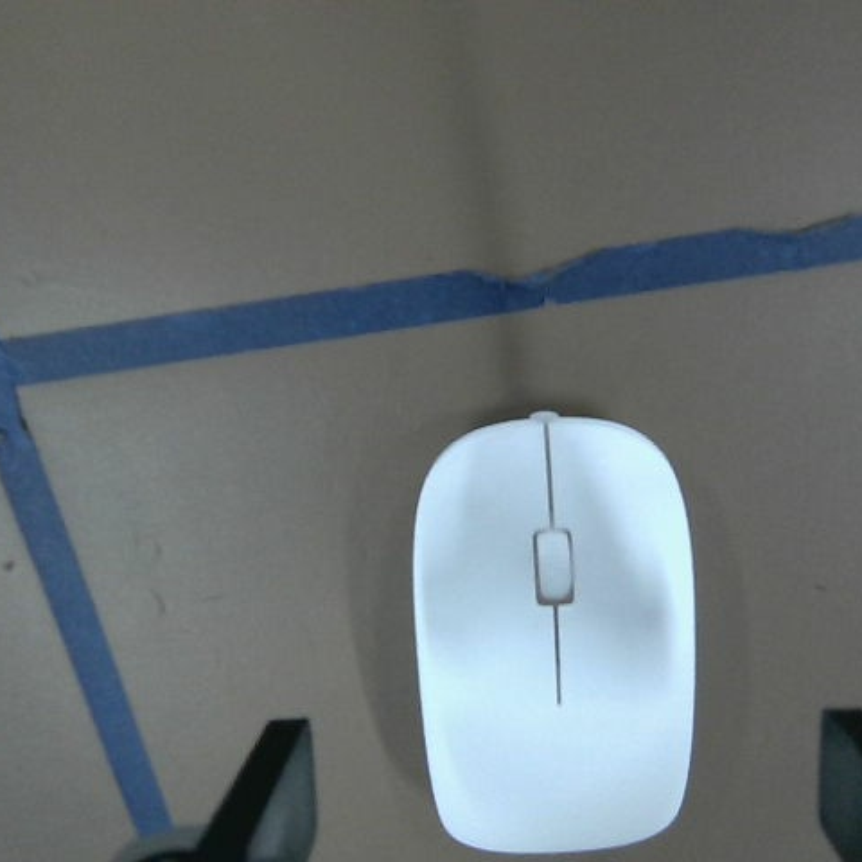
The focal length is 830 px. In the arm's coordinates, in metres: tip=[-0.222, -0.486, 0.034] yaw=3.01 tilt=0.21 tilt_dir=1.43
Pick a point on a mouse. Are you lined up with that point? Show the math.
Mouse: pixel (554, 575)
Spot straight below the gripper: (555, 669)
Gap right in the image ≈ 0.000 m
Gap up in the image ≈ 0.023 m
Image right, in the arm's axes = (cos(yaw), sin(yaw)) = (cos(3.01), sin(3.01)) = (-0.991, 0.131)
Image up, in the arm's axes = (-sin(yaw), cos(yaw)) = (-0.131, -0.991)
Move = gap right × image right + gap up × image up = 0.000 × (-0.991, 0.131) + 0.023 × (-0.131, -0.991) = (-0.003, -0.023) m
Goal = tip + move = (-0.222, -0.486) + (-0.003, -0.023) = (-0.225, -0.509) m
Length of the move = √((-0.003)² + (-0.023)²) = 0.023 m
Lined up (within 0.02 m)? 0.023 ≥ 0.02, so no
